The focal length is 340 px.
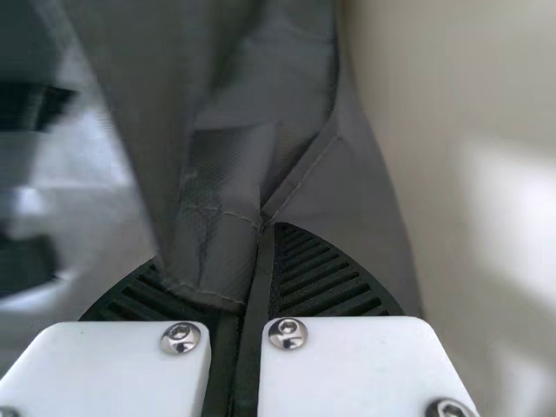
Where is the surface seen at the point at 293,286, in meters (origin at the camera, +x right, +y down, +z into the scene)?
(0.004, 0.020, 0.087)

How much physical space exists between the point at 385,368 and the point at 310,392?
0.047ft

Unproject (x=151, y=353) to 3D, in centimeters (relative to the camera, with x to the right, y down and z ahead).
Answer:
(-2.4, 2.7, 6.3)

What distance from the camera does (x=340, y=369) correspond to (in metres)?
0.060

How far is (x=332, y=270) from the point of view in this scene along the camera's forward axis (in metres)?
0.093

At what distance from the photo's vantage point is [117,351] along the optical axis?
6.3 centimetres

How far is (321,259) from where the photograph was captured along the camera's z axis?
3.81 inches

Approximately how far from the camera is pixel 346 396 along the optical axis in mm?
56

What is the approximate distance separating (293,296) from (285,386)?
28 millimetres

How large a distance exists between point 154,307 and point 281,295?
0.099 feet

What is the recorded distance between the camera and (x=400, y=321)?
2.73 inches

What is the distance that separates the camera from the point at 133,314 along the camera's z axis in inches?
3.00

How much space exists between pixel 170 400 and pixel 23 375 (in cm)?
2.7

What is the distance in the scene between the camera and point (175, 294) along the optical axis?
0.082m

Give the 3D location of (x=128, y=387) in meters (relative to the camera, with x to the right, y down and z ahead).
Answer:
(-0.025, 0.030, 0.057)

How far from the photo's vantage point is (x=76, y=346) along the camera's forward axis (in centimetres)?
6.4

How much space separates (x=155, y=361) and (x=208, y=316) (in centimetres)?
1.8
